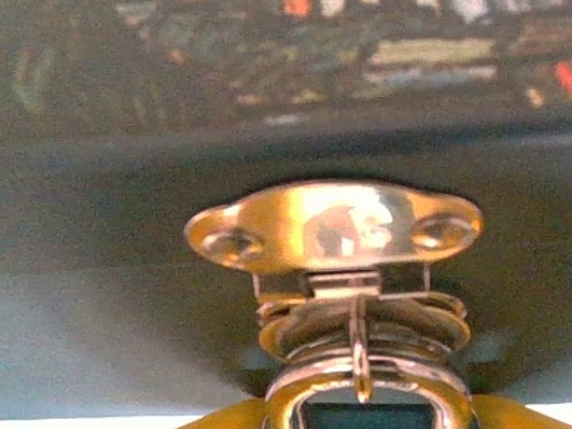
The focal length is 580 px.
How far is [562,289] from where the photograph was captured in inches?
2.17

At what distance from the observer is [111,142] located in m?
0.042

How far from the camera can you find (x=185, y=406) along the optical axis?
96mm

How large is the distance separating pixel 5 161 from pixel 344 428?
0.047m

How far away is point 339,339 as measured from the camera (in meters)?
0.061

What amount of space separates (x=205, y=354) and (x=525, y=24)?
0.178 feet

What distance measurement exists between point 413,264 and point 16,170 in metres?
0.032

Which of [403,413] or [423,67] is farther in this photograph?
[403,413]

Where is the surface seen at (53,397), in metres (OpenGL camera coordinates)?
(-0.036, -0.029, -0.095)

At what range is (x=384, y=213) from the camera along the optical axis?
4.3 cm

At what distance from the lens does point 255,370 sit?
0.080 metres

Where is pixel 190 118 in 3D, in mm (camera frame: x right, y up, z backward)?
(-7, 7, -42)

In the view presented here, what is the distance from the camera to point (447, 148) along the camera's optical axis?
3.9 centimetres

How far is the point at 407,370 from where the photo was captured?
0.059m

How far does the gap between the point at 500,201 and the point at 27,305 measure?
4.9 cm

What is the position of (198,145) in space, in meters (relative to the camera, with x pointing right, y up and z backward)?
(-0.006, 0.005, -0.041)

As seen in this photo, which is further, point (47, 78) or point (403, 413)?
point (403, 413)

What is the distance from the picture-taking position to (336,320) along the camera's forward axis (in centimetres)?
6.1

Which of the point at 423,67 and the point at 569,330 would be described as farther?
the point at 569,330

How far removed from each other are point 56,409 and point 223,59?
8.0 centimetres
